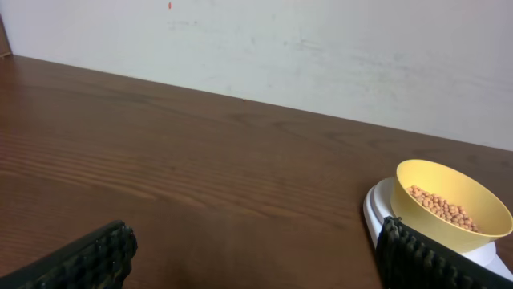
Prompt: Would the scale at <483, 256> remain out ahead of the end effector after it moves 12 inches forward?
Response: no

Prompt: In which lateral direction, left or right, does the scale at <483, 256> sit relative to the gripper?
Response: right

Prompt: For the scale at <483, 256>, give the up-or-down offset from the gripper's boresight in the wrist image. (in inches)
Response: down 6.2 inches

